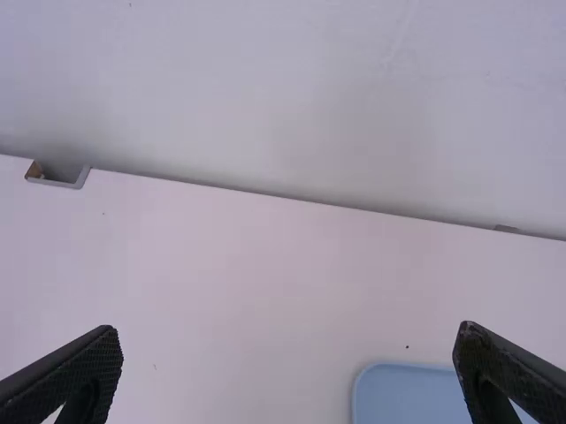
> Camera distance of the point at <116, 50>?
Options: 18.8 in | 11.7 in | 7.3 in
11.7 in
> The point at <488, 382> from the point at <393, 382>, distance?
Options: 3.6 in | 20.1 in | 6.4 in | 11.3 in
11.3 in
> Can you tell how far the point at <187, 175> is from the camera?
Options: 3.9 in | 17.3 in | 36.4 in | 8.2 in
17.3 in
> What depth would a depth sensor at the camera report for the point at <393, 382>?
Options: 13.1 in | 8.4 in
13.1 in
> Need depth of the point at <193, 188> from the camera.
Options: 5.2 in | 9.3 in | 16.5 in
16.5 in
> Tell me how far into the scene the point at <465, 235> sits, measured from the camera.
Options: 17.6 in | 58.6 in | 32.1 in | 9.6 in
17.6 in
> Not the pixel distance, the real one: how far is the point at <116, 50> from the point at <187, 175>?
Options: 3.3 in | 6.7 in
6.7 in
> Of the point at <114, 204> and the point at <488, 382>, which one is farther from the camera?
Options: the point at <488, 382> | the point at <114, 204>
the point at <114, 204>
